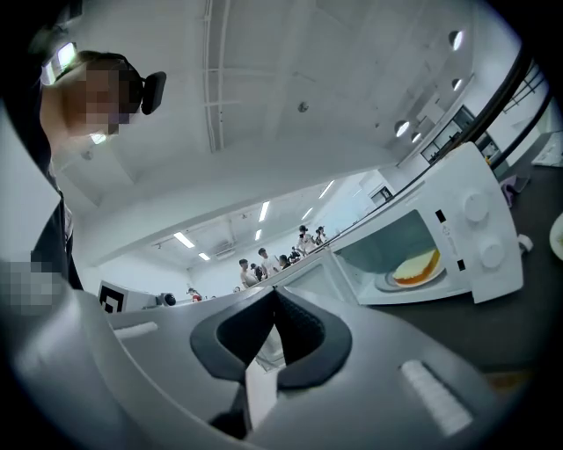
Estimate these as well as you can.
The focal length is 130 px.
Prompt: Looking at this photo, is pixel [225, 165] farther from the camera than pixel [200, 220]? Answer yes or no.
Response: Yes.

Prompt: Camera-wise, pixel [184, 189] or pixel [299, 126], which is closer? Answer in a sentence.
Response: Pixel [184, 189] is closer to the camera.

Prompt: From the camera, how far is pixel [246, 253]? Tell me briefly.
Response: Roughly 5.71 m from the viewpoint.

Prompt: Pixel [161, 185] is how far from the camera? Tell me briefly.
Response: Close to 1.72 m.

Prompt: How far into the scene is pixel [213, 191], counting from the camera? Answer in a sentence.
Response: It's 1.92 m away.

